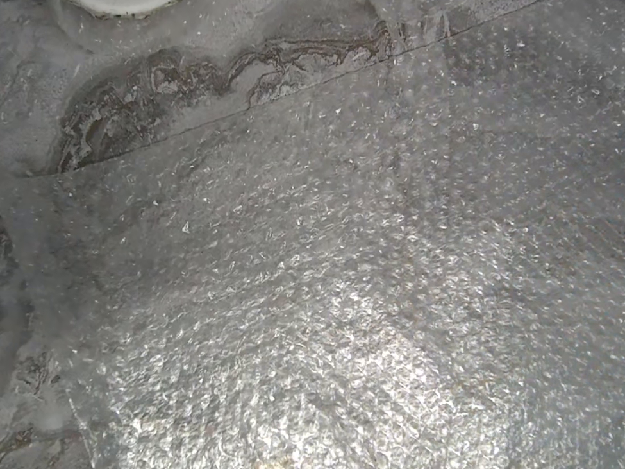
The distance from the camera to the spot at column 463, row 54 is 301 millimeters.
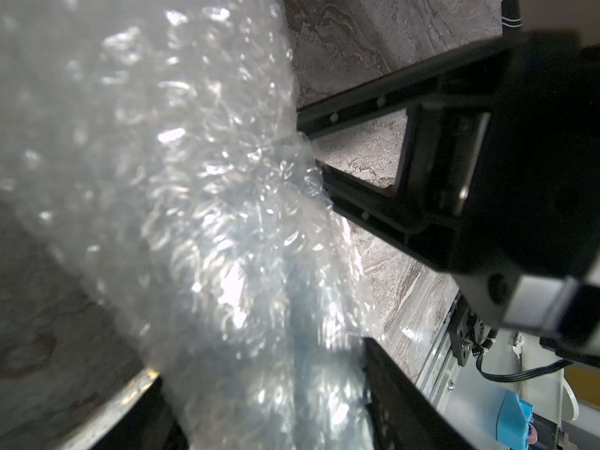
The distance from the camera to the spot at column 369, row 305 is 190 millimeters.
